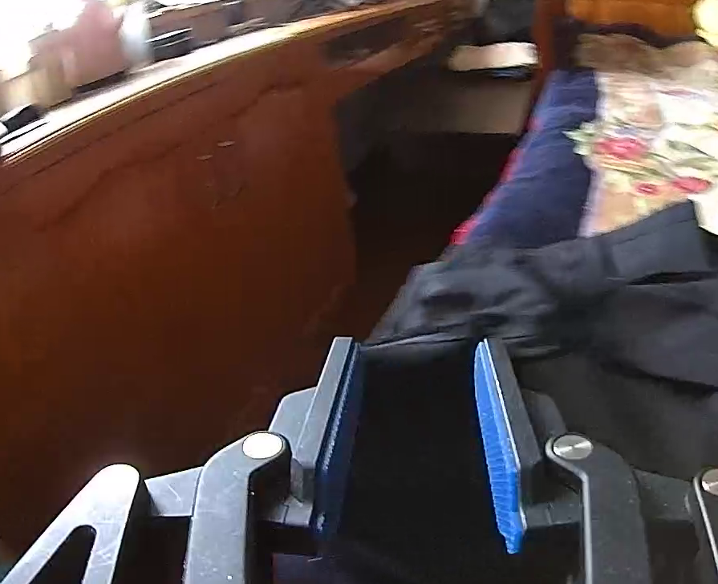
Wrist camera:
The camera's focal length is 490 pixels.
| the spot at pixel [593, 556] depth | 0.05 m. |
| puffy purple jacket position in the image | Not found. |
| larger camera distance the spot at pixel [371, 57] or the spot at pixel [318, 475] | The spot at pixel [371, 57]. |
| black jacket position in the image | [633, 304] |
